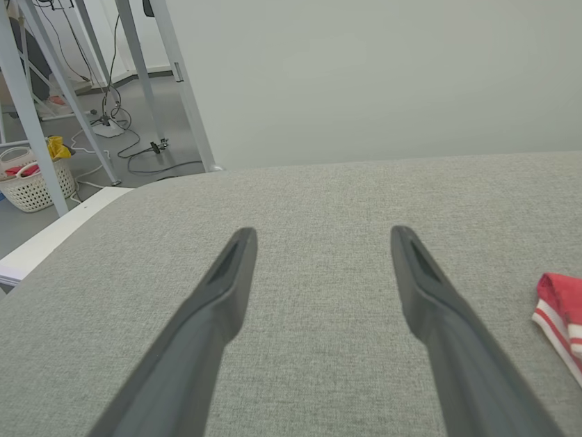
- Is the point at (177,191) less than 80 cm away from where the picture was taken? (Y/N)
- Y
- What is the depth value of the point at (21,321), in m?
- Looks like 0.287 m.
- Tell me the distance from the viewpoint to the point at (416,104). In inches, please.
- Looks like 22.6 in.
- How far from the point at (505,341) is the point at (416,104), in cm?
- Best guess: 48.2 cm.
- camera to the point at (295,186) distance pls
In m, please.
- 0.379 m or so.
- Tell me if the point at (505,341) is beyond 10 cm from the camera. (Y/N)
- Y
